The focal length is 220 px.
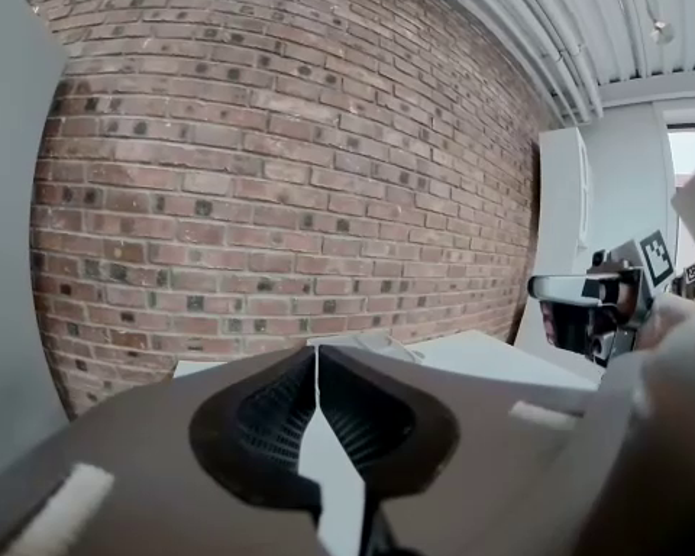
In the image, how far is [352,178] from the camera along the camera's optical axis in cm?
57.0

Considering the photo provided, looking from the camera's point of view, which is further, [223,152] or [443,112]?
[443,112]

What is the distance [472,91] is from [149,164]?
1279mm

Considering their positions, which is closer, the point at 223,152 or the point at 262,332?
the point at 223,152

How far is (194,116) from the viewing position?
34.4 cm

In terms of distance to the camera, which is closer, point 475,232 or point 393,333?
point 393,333

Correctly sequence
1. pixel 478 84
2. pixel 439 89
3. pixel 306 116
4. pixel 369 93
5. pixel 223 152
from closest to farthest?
pixel 223 152, pixel 306 116, pixel 369 93, pixel 439 89, pixel 478 84

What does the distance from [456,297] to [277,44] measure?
3.649 feet

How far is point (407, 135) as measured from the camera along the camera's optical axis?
0.620 metres

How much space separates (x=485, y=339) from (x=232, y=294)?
1.041 m

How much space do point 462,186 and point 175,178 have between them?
0.970 metres

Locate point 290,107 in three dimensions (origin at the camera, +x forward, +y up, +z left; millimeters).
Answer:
(439, 431, 138)

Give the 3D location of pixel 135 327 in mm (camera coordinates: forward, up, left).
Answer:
(404, -150, 521)

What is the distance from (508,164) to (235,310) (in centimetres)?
142.0

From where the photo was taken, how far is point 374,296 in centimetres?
70.2

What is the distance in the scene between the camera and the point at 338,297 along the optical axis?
64.2 centimetres

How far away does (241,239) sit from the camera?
18.79 inches

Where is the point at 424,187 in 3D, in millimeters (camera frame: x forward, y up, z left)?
(700, 304, -274)

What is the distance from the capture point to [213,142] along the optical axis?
384mm

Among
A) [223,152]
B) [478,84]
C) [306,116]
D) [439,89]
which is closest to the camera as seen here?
[223,152]

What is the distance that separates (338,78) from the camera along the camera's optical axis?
1.541ft

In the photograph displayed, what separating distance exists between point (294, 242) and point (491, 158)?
3.324 feet

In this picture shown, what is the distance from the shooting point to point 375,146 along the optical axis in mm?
578
